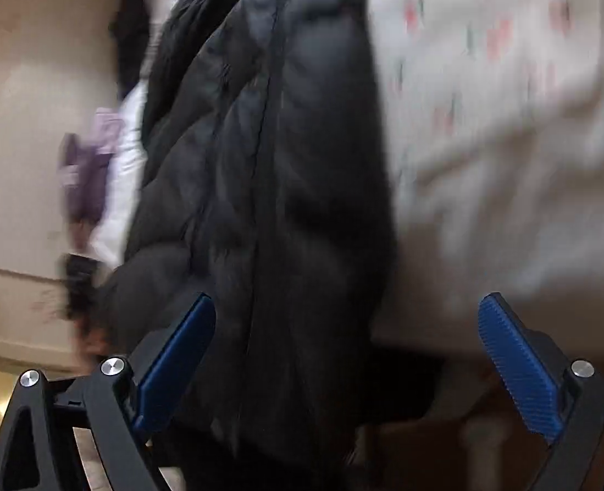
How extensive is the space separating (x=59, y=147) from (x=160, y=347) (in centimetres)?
133.2

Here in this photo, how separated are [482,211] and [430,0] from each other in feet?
0.346

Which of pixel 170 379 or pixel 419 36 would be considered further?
pixel 419 36

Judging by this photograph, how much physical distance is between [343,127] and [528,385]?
5.17 inches

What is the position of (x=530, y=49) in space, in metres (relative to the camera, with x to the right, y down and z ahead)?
(0.083, -0.071, 0.087)

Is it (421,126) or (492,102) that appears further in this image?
(421,126)

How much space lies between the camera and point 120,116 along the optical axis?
0.883 meters

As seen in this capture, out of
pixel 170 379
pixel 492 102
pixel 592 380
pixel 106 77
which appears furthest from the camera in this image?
pixel 106 77

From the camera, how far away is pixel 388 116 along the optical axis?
5.84 inches

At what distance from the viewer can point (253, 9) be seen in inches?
8.62

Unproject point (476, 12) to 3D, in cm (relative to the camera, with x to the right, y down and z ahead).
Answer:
(7.2, -9.7, 10.4)

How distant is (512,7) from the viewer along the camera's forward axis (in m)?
0.090

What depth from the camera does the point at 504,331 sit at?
0.083 meters

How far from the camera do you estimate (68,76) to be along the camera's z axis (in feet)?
3.297

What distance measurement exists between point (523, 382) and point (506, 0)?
0.140 meters

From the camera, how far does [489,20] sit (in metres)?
0.100

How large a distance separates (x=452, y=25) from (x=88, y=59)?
1493 millimetres

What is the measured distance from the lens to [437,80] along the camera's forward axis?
0.124 m

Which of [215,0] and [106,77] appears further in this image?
[106,77]

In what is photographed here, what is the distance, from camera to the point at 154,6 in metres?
0.854

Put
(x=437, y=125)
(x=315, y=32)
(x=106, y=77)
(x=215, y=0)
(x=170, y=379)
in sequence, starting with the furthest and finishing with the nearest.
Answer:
(x=106, y=77)
(x=215, y=0)
(x=315, y=32)
(x=437, y=125)
(x=170, y=379)

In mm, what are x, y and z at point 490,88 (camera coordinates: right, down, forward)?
(71, -58, 104)

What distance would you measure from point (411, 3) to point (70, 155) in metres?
1.053
